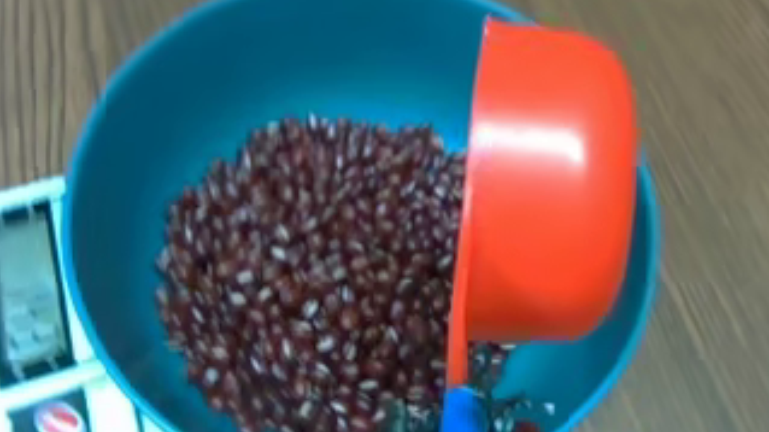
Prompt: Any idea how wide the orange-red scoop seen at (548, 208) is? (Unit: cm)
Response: approximately 2.9cm

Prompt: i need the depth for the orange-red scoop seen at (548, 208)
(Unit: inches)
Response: approximately 5.0in

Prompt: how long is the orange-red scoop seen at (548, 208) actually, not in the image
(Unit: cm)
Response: approximately 5.5cm

